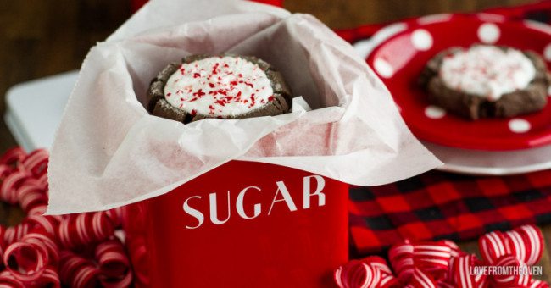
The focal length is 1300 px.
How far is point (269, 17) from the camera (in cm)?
68.4
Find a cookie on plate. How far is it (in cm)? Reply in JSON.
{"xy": [487, 80], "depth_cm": 76.8}
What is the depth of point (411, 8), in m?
0.993
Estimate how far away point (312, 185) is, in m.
0.625
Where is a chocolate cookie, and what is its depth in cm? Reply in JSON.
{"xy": [219, 88], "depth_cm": 63.8}
